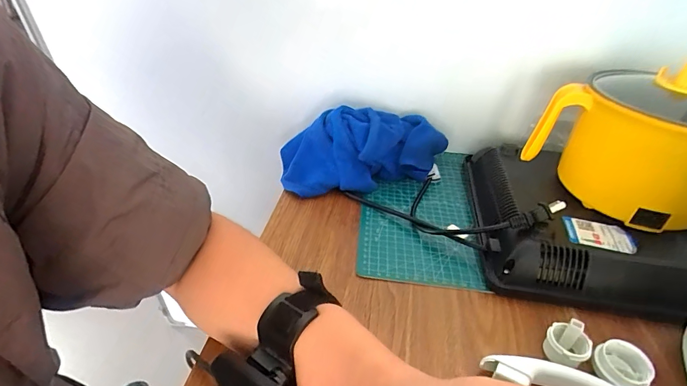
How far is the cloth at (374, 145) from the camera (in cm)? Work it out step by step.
Edges: (280, 155), (448, 142)
Actual span ≈ 24.1 cm
Span in pixels = √((448 - 280)² + (155 - 142)²) = 169 px
Focal length ≈ 380 px
Depth = focal length · actual span / span in pixels = 380 · 24.1 / 169 = 54.2 cm
